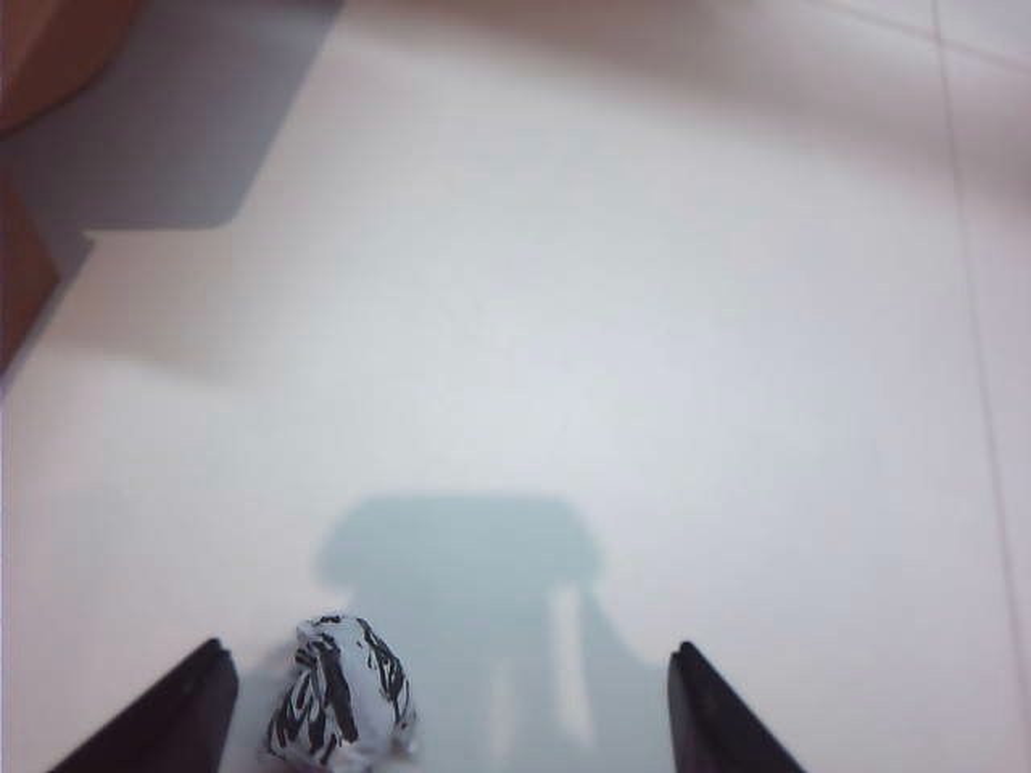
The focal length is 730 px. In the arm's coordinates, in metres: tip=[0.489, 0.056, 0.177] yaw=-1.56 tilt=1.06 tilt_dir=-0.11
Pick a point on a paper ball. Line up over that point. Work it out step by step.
Paper ball: at (340, 694)
Spot straight below the gripper: (399, 726)
Offset right in the picture ≈ -0.017 m
Offset up in the picture ≈ 0.006 m
Picture right, in the arm's axes = (cos(yaw), sin(yaw)) = (cos(-1.56), sin(-1.56)) = (0.011, -1.000)
Picture up, in the arm's axes = (-sin(yaw), cos(yaw)) = (1.000, 0.011)
Move = offset right × picture right + offset up × picture up = -0.017 × (0.011, -1.000) + 0.006 × (1.000, 0.011) = (0.006, 0.017) m
Target = tip + move = (0.489, 0.056) + (0.006, 0.017) = (0.495, 0.073) m
Distance to move = √(0.006² + 0.017²) = 0.018 m
Lined up before moving (within 0.02 m)? 0.018 < 0.02, so yes
